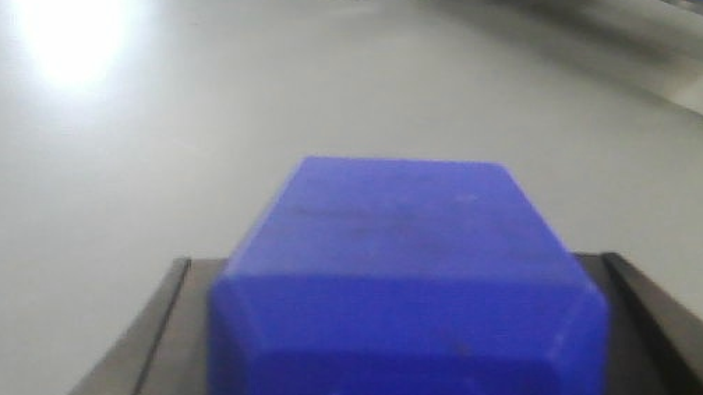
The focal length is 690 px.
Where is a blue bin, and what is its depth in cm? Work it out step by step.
Pixel: (406, 321)
Edges: (209, 314), (606, 314)
Size in the image = 606 − 209 = 397 px
Actual size ≈ 4.4 cm
Distance = focal length × actual size ÷ size in the image = 690 × 4.4 ÷ 397 = 7.6 cm
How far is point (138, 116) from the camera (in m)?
2.01
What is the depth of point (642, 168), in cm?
204.3
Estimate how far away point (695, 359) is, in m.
0.09
